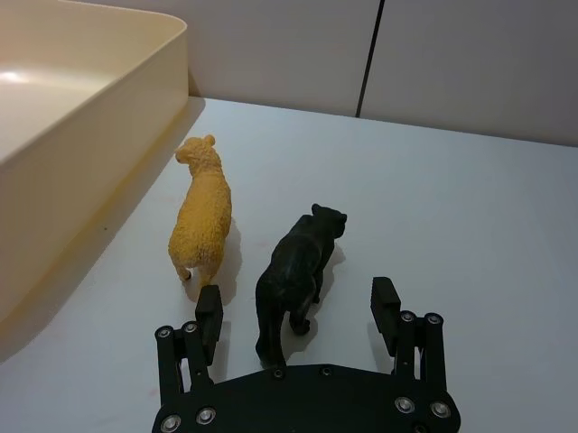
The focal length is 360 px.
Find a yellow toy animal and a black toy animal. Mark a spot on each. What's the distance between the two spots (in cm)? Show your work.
Yellow toy animal: at (203, 220), depth ≈ 17.9 cm
Black toy animal: at (285, 292), depth ≈ 16.4 cm
Offset across the image ≈ 5.3 cm
Depth offset = 17.9 - 16.4 = 1.5 cm
Straight-line distance = sqrt(offset across the image^2 + depth offset^2) = sqrt(5.3^2 + 1.5^2) = 5.5 cm
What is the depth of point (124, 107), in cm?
23.7
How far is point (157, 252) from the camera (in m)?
0.226
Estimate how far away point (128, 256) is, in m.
0.220
